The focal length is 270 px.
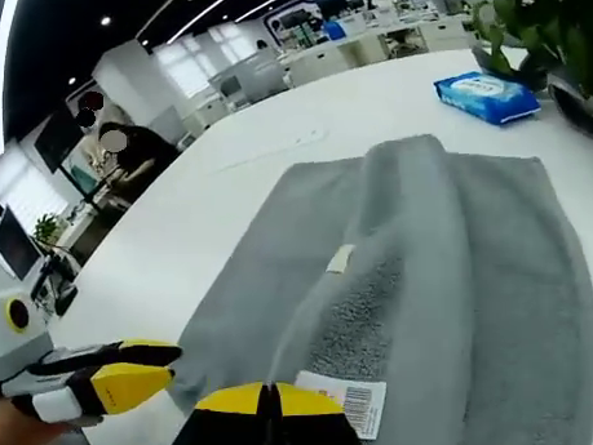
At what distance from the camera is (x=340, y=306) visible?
182 millimetres

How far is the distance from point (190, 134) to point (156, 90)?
92.01 inches

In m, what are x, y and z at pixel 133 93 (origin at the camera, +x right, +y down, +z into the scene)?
(-2.385, -2.090, 3.304)

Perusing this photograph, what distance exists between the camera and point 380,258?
208 mm

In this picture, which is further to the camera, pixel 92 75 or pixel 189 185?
pixel 92 75

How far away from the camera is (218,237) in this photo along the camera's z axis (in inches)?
14.69

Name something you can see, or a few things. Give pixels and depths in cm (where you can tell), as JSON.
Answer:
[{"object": "blue wipes packet", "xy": [488, 94]}, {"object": "white barcode label", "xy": [345, 401]}, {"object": "grey towel", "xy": [459, 288], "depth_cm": 15.7}]

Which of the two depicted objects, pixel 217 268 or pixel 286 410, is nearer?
pixel 286 410

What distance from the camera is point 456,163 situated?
0.271 meters

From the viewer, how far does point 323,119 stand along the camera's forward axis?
0.564m

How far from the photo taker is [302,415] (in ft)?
0.244

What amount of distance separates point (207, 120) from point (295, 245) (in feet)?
10.932

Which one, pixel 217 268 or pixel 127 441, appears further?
pixel 217 268

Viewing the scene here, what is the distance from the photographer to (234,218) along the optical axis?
1.297 ft

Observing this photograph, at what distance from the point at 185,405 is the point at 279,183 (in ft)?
1.060

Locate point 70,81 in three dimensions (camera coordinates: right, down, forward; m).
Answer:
(-3.470, -2.478, 2.820)

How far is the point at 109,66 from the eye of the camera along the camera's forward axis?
3.001 meters

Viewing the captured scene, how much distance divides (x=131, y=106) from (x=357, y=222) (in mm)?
4566
